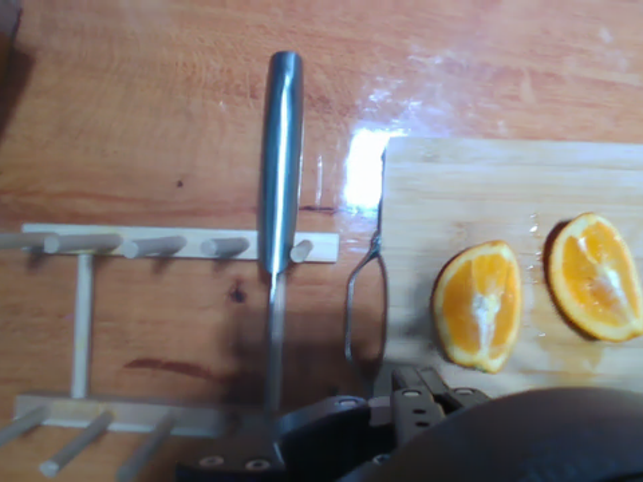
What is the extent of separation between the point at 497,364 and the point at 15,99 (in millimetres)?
368

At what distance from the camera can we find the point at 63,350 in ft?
1.380

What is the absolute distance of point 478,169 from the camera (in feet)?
1.300

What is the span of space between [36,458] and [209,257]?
0.609 ft

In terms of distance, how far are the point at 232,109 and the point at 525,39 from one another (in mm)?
204

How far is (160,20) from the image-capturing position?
419mm

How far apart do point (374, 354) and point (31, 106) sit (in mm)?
294

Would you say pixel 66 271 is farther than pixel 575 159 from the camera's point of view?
Yes

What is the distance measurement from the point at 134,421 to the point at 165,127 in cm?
20.0

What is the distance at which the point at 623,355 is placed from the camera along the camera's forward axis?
0.395 metres

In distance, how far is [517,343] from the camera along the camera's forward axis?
1.302 ft

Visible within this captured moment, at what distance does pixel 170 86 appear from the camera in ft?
1.375

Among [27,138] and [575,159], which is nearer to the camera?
[575,159]

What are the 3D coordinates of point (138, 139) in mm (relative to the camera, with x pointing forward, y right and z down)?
(420, -127, -70)

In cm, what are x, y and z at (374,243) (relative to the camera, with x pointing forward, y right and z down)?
(41.4, 3.6, 0.1)

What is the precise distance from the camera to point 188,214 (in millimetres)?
419

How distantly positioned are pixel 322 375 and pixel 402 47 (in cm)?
23.1

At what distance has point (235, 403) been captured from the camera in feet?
1.370

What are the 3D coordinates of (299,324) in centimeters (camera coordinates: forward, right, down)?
(41.7, -1.5, 5.8)

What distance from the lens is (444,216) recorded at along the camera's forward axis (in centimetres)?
39.7
